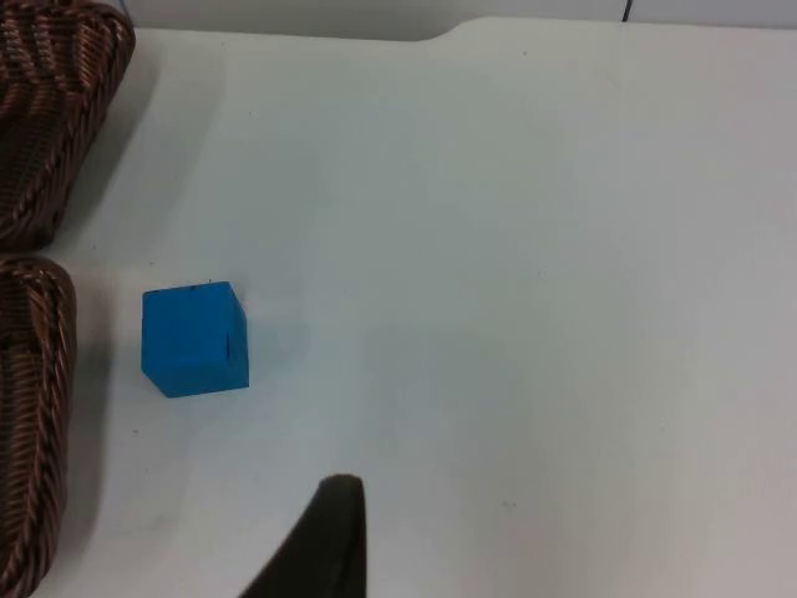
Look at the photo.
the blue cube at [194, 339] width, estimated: 0.06 m.
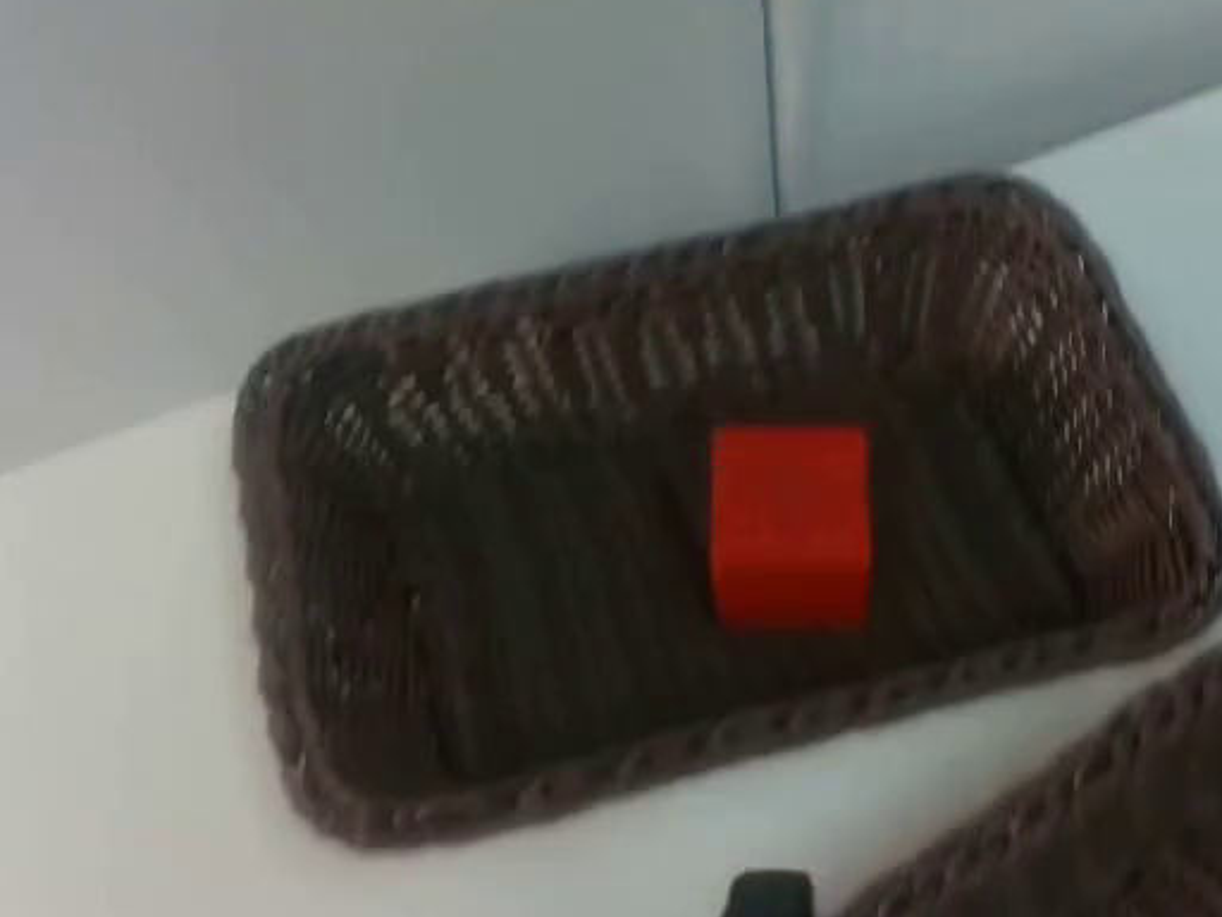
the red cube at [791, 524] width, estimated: 0.05 m.
